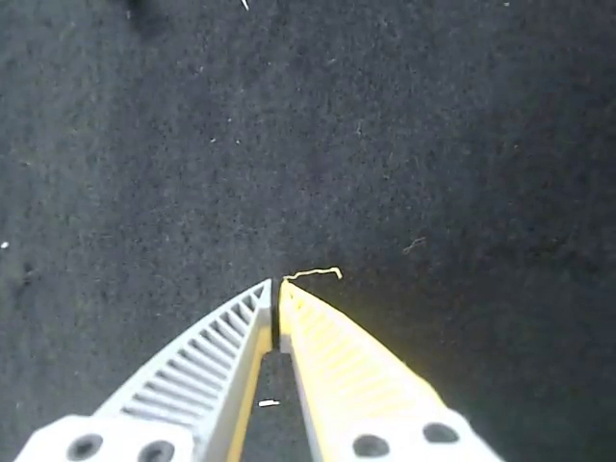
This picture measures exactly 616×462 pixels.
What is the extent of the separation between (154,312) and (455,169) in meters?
0.104

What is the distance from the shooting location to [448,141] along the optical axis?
13.3 centimetres

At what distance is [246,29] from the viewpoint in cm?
14.3

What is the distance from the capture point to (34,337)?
0.478 ft

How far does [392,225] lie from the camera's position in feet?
0.438

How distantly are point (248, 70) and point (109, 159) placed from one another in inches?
2.16

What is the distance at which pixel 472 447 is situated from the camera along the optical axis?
0.070 meters

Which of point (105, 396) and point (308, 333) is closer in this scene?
point (308, 333)

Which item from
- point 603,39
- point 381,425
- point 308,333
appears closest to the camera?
point 381,425

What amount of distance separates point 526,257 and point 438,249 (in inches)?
0.98

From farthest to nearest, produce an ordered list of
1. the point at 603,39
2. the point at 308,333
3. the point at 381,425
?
1. the point at 603,39
2. the point at 308,333
3. the point at 381,425

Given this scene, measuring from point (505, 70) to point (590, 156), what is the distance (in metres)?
0.035

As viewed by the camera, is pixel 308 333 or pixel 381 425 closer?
pixel 381 425

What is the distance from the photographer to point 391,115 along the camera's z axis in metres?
0.135

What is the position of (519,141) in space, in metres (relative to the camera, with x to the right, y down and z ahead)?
(0.066, -0.025, 0.130)

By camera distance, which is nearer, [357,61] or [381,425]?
[381,425]

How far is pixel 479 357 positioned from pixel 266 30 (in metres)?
0.121

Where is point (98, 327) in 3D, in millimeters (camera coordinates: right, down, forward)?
(-65, 33, 143)

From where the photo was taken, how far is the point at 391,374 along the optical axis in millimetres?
89

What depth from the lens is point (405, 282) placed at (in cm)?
13.2

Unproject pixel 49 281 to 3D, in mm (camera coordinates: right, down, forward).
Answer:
(-82, 19, 146)

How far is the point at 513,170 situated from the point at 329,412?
0.299 ft

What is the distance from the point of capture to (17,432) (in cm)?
14.5
